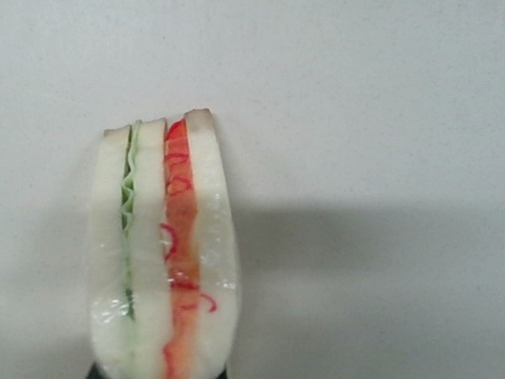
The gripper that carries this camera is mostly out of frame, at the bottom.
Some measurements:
- tool tip to the sandwich at pixel (163, 305), in tool frame
A. right: 2 mm; up: 33 mm; back: 22 mm B. right: 2 mm; down: 33 mm; back: 22 mm
- A.
